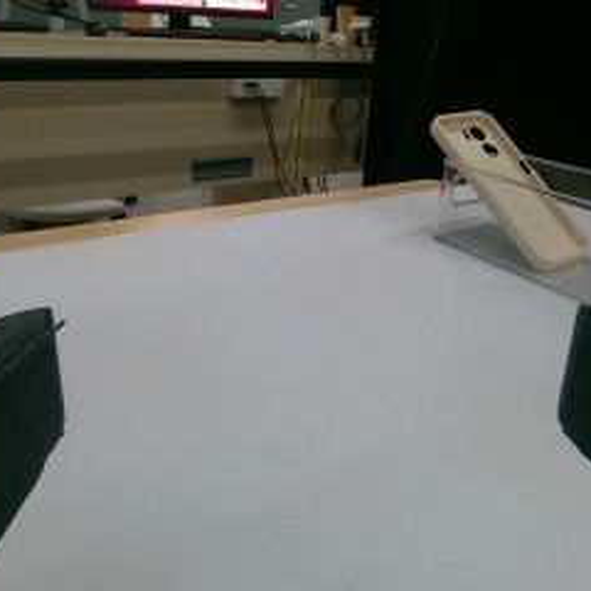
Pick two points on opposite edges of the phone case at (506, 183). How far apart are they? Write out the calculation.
True span ≈ 16.7 cm
Endpoints: (452, 114), (567, 261)
Span in the image = √((567 − 452)² + (261 − 114)²) = 187 px
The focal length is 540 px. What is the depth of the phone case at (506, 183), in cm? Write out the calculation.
Distance = focal length × true span / span in the image = 540 × 16.7 / 187 = 48.2 cm
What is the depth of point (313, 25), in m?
1.961
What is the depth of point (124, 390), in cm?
27.2
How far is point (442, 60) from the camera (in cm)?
142.7
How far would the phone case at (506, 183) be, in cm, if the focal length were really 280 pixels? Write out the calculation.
Distance = focal length × true span / span in the image = 280 × 16.7 / 187 = 25.0 cm
